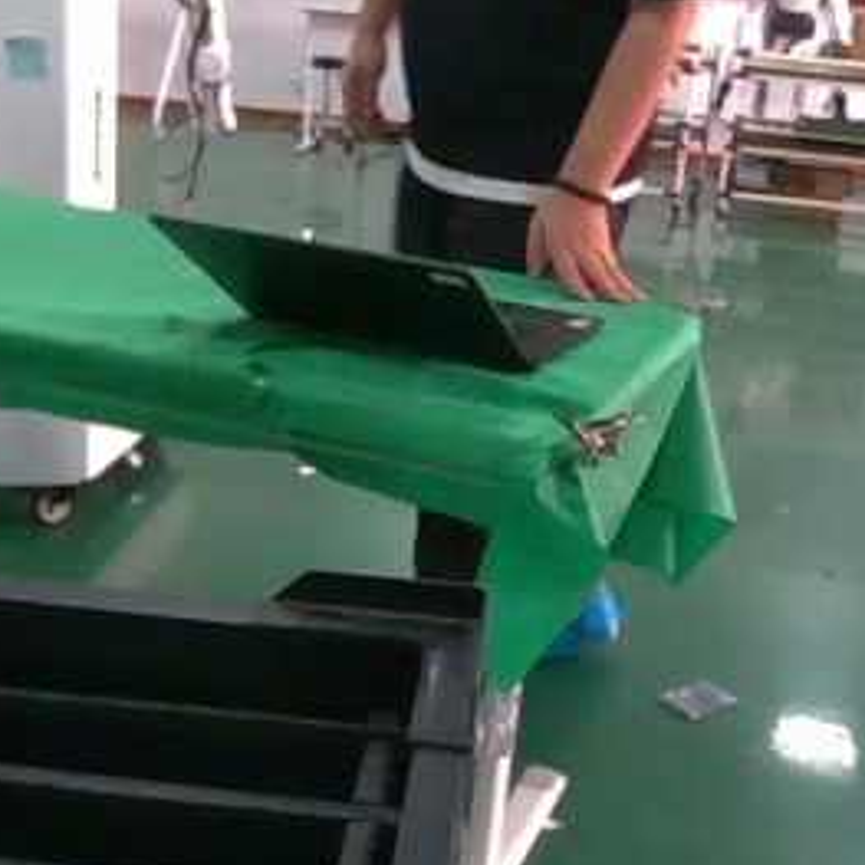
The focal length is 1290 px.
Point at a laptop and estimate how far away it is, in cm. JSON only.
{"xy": [353, 294], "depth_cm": 115.1}
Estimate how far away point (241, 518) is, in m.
2.555
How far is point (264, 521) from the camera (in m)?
2.546
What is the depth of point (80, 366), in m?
1.171
